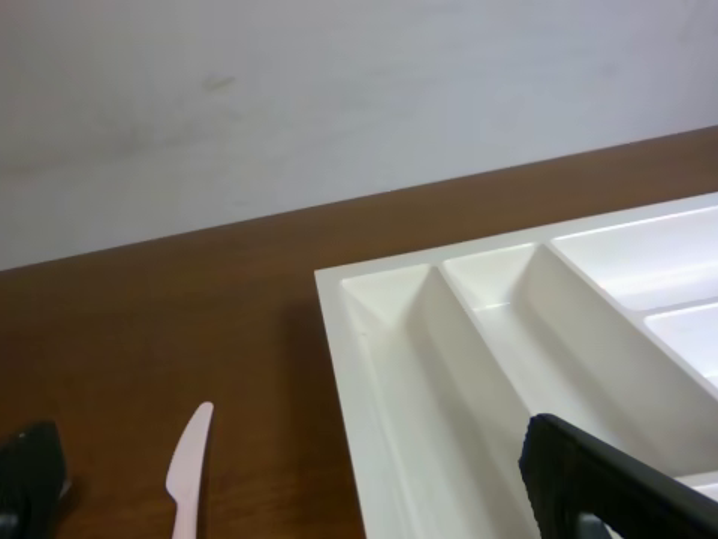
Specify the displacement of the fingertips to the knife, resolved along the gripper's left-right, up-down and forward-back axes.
left by 6.9 centimeters, down by 17.5 centimeters and forward by 14.0 centimeters
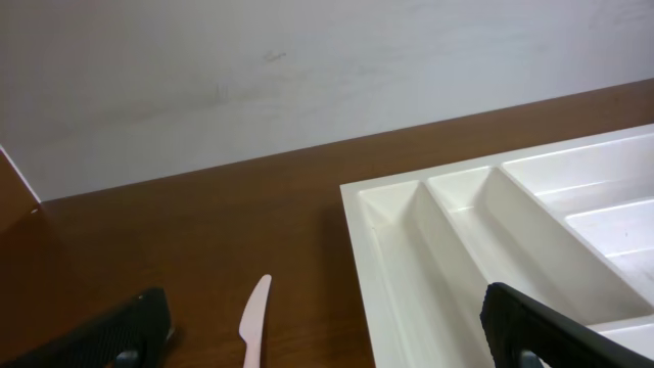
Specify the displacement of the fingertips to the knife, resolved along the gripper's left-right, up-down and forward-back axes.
left by 6.9 centimeters, down by 17.6 centimeters and forward by 14.0 centimeters
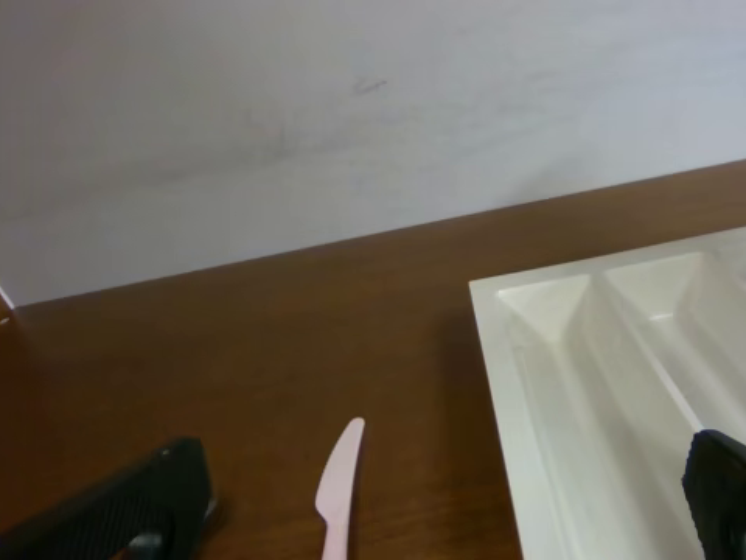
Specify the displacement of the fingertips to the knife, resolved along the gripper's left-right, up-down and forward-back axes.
left by 6.9 centimeters, down by 17.6 centimeters and forward by 14.0 centimeters
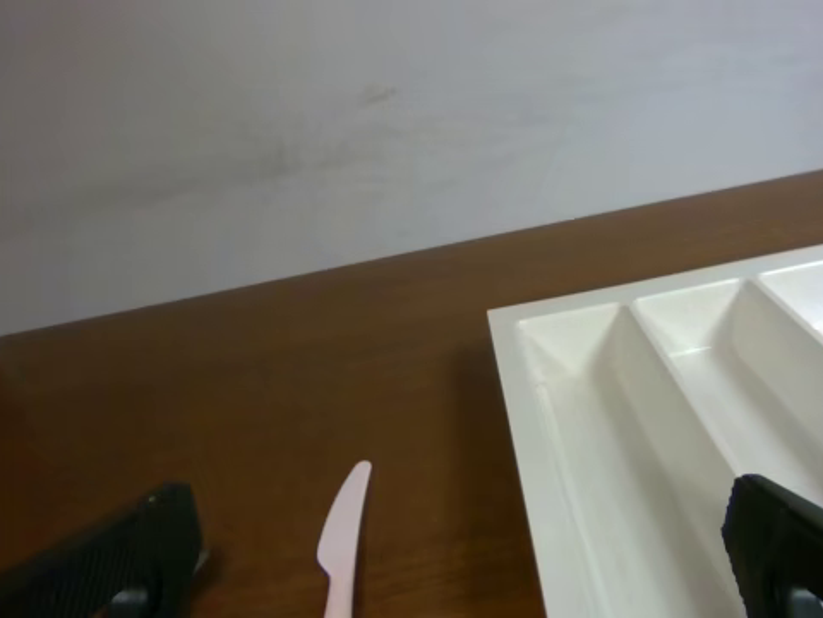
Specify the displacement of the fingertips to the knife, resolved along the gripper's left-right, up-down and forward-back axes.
left by 6.9 centimeters, down by 17.6 centimeters and forward by 14.0 centimeters
